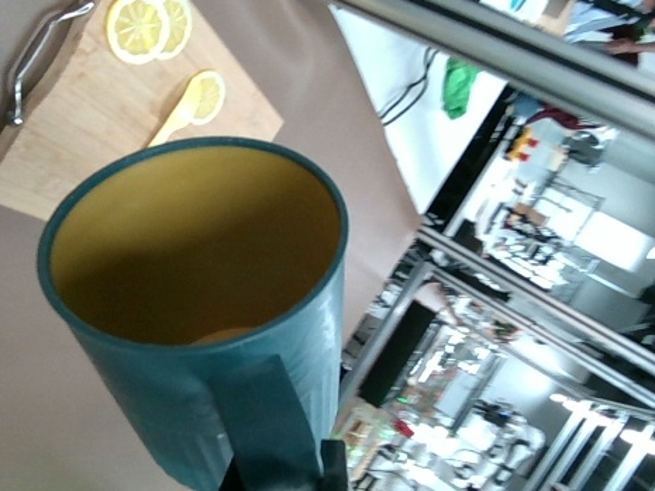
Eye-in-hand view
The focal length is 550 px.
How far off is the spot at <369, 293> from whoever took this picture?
Approximately 1.645 m.
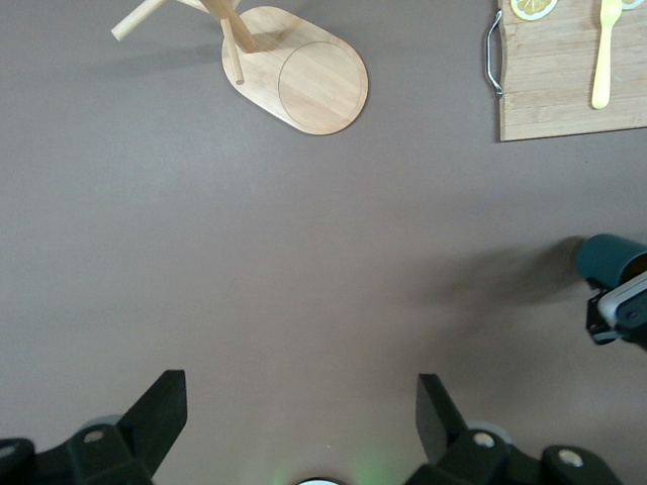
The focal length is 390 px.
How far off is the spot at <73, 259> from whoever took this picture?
Approximately 0.627 m.
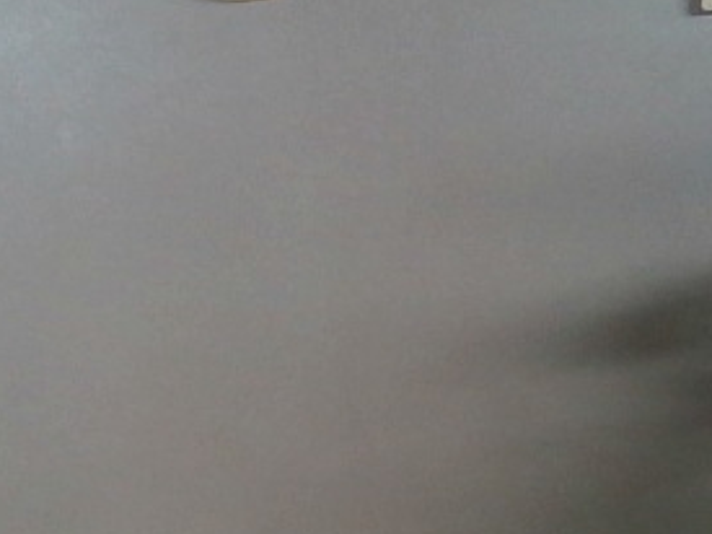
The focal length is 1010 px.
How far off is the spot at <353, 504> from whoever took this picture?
Approximately 0.637 m.
